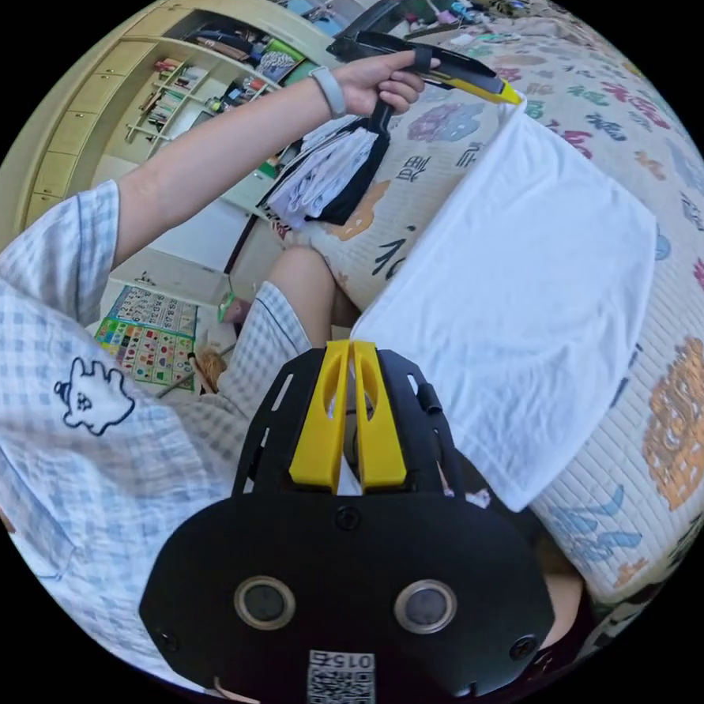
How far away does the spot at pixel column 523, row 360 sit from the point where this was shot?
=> about 224 mm
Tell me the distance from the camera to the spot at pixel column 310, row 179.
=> about 452 mm
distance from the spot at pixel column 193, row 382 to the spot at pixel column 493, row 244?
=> about 1657 mm
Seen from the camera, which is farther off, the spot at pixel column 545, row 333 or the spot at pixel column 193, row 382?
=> the spot at pixel column 193, row 382
